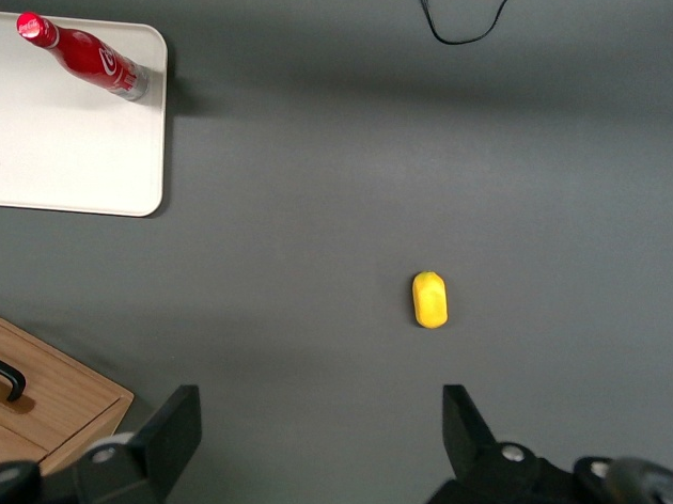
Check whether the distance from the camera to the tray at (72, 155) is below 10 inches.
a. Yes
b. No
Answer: b
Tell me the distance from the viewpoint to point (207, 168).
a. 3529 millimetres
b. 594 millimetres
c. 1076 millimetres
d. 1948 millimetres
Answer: b
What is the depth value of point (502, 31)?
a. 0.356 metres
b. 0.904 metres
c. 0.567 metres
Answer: c
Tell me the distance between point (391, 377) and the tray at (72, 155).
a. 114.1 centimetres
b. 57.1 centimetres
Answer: b
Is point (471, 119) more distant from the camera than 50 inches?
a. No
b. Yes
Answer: a
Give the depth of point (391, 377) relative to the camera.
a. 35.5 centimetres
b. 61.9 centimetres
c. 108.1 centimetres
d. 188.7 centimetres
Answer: b
